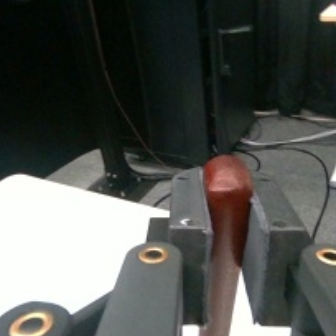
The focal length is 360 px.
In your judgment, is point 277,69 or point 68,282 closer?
point 68,282

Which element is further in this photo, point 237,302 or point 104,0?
point 104,0

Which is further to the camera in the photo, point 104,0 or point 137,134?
point 137,134

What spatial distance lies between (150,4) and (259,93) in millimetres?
1095

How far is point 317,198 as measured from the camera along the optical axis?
5.093ft

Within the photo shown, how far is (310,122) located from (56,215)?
1.932m

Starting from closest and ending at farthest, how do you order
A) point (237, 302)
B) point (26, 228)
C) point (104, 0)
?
point (237, 302), point (26, 228), point (104, 0)

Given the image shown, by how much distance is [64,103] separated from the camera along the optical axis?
148.2 cm

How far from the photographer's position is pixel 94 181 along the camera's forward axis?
1.656 m

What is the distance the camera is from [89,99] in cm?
151.7

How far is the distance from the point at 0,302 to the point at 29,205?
206mm

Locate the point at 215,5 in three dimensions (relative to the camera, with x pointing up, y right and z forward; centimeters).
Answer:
(61.8, 18.0, 135.8)

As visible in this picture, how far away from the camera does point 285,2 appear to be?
189.4 centimetres

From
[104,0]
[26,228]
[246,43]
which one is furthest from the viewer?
[246,43]

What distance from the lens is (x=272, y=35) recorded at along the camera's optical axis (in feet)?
6.683

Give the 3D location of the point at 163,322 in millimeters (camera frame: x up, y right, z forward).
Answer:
(-23, -1, 53)

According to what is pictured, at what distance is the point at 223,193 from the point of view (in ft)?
0.284

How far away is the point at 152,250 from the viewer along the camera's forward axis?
71mm

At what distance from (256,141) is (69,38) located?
114.1 cm

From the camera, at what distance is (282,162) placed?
1833 millimetres

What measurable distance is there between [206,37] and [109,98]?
0.476 metres

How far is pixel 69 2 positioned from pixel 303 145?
1355 mm

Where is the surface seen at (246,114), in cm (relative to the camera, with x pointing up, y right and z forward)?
(29.0, 42.6, 192.8)
